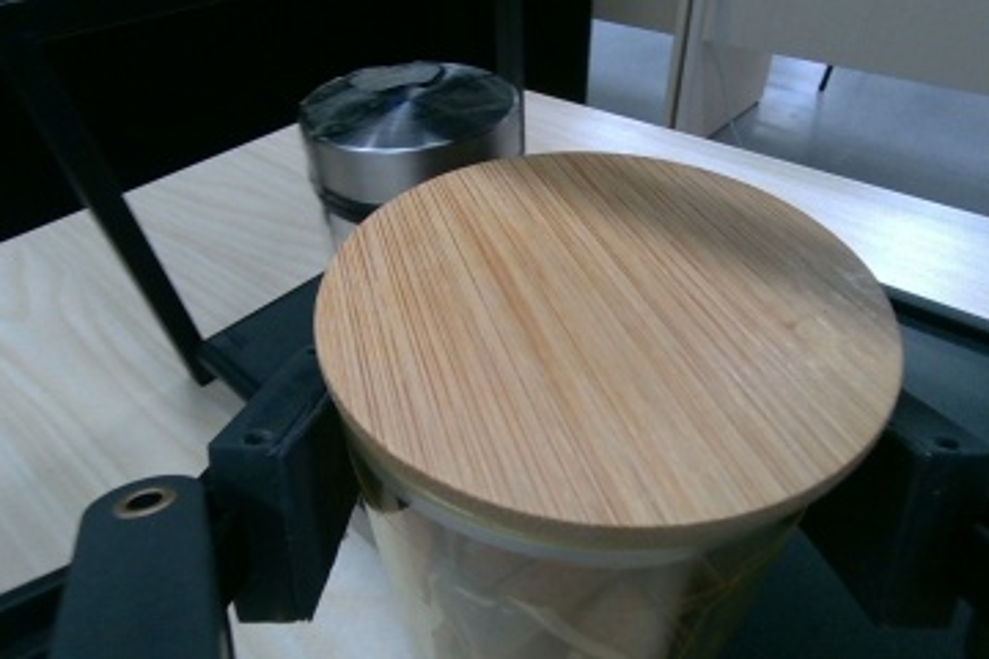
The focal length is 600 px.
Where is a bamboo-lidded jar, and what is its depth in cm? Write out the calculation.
Location: (608, 361)
Edge pixels: (339, 406), (894, 406)
Span in the image = 894 − 339 = 555 px
True span ≈ 5.7 cm
Distance = focal length × true span / span in the image = 600 × 5.7 / 555 = 6.2 cm
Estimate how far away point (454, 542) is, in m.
0.062
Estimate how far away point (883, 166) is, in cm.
173.8
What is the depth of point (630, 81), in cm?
210.3
